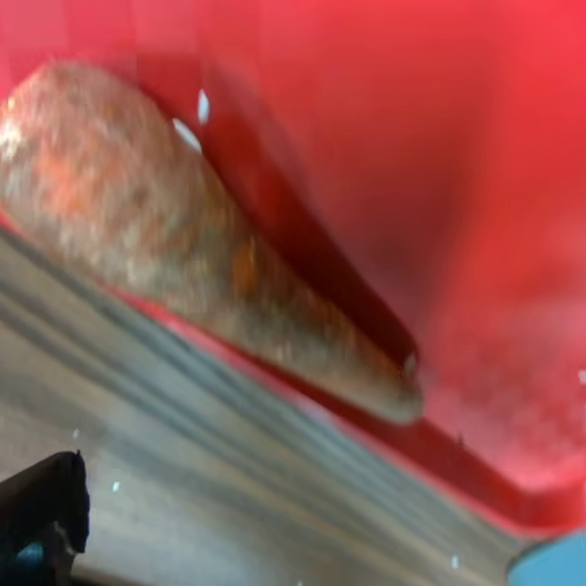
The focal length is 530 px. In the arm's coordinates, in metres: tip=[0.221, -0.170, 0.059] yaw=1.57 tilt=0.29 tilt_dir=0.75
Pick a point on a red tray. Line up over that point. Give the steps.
Red tray: at (552, 178)
Going straight down, the gripper lands at: (304, 308)
Error right in the image ≈ 0.072 m
Error up in the image ≈ 0.022 m
Image right, in the arm's axes = (cos(yaw), sin(yaw)) = (cos(1.57), sin(1.57)) = (0.001, 1.000)
Image up, in the arm's axes = (-sin(yaw), cos(yaw)) = (-1.000, 0.001)
Move = error right · image right + error up · image up = 0.072 · (0.001, 1.000) + 0.022 · (-1.000, 0.001) = (-0.022, 0.072) m
Target = tip + move = (0.221, -0.170) + (-0.022, 0.072) = (0.199, -0.098) m
Distance to move = √((-0.022)² + 0.072²) = 0.075 m
Lined up already (within 0.02 m)? 0.075 ≥ 0.02, so no
